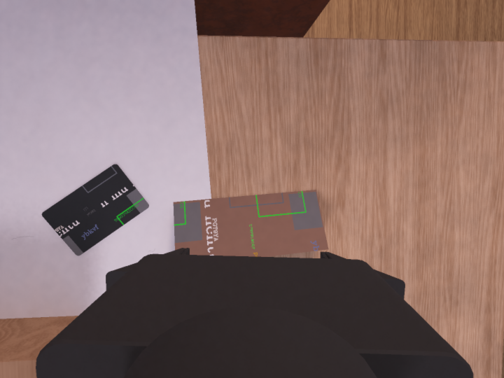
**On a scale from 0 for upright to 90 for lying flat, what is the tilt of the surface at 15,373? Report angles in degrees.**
90°

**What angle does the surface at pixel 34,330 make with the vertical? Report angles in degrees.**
0°

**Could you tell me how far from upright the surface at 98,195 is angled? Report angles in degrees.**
90°

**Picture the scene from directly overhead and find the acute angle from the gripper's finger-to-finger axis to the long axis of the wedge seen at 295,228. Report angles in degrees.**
5°

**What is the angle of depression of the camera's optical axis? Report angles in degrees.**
80°

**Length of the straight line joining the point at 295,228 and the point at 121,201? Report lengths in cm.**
18 cm

